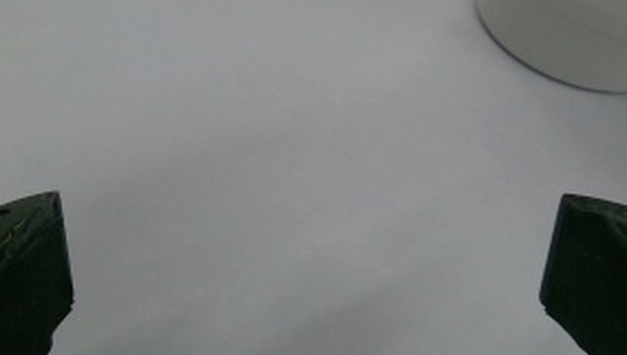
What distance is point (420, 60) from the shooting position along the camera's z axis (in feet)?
0.64

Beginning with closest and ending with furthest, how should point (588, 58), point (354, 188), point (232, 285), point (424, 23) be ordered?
point (232, 285), point (354, 188), point (588, 58), point (424, 23)

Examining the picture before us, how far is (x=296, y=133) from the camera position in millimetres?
164

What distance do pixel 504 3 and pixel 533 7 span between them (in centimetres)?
1.3

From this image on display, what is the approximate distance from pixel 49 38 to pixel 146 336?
0.12 metres

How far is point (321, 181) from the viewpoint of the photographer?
0.15 metres

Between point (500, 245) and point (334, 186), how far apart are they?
0.05 m

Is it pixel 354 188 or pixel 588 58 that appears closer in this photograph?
pixel 354 188

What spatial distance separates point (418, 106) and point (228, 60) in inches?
2.81

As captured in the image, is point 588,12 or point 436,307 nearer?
point 436,307

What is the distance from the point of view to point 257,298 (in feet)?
0.42

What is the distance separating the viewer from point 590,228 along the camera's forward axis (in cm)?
8.2

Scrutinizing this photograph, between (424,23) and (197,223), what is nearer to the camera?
(197,223)

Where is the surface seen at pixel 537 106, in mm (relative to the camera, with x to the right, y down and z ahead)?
(82, -26, 189)

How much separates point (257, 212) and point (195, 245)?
0.070 feet

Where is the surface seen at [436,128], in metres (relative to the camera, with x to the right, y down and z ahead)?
(0.042, -0.017, 0.175)

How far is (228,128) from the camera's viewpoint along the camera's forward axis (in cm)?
16.1

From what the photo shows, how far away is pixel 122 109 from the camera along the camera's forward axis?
0.16 m

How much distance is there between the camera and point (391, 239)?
0.15m

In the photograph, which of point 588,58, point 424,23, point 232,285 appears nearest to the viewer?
point 232,285

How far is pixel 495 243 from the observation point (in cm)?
15.1

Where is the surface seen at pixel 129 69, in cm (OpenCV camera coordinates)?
(-6.7, -3.9, 16.9)
